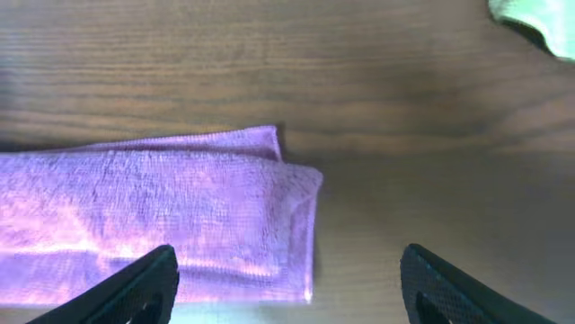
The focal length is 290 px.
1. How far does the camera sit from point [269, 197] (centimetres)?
20.6 centimetres.
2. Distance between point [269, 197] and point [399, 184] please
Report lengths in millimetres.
96 millimetres.
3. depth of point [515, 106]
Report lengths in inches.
8.9 inches.
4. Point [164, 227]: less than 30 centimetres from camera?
Yes.
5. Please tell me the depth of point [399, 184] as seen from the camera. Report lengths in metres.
0.215 metres.
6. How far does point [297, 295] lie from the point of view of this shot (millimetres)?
196 millimetres.
